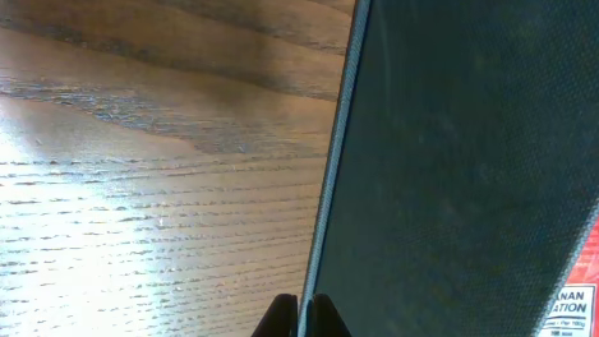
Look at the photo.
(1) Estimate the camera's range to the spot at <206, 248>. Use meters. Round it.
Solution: 0.14 m
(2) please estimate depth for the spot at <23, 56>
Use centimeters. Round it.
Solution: 9 cm
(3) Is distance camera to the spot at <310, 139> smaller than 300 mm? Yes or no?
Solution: yes
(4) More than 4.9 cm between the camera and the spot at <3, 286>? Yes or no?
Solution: yes
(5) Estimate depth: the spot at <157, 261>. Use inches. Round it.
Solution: 5 in
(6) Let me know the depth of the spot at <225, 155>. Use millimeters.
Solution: 127 mm
